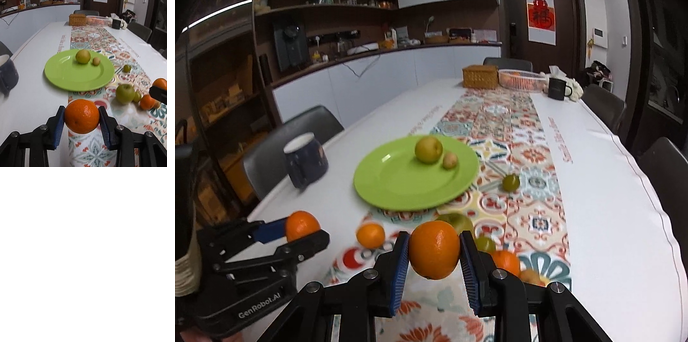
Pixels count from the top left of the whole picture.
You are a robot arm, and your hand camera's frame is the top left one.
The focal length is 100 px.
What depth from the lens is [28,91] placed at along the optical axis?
25.3 cm

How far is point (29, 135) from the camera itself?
6.8cm

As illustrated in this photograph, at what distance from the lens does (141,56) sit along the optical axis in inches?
17.68

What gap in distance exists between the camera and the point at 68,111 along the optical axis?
9.4 centimetres

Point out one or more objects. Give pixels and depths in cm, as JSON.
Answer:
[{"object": "green plate", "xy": [66, 78], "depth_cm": 28.8}, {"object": "yellow-green fruit", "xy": [83, 56], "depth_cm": 31.5}, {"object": "green apple", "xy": [125, 91], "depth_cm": 21.2}, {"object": "loose orange", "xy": [147, 102], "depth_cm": 20.4}, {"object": "small brown fruit", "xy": [96, 61], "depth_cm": 32.7}, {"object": "table runner", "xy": [96, 153], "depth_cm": 15.3}]

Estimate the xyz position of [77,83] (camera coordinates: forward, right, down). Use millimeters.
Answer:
(267, -16, -1)

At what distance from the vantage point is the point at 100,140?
17.3 cm

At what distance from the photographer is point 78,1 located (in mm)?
1594

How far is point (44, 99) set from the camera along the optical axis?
0.236m

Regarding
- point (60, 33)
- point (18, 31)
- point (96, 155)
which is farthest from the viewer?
point (18, 31)

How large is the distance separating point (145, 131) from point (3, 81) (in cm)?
37.5

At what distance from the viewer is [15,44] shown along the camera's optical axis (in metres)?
1.025

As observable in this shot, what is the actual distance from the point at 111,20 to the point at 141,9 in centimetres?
137.4

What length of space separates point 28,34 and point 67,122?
1.732 meters

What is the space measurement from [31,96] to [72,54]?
222mm

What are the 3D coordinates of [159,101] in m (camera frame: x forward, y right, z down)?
(0.109, 0.105, 0.025)

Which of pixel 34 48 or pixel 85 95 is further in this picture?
pixel 34 48

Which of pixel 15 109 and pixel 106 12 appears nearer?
pixel 15 109
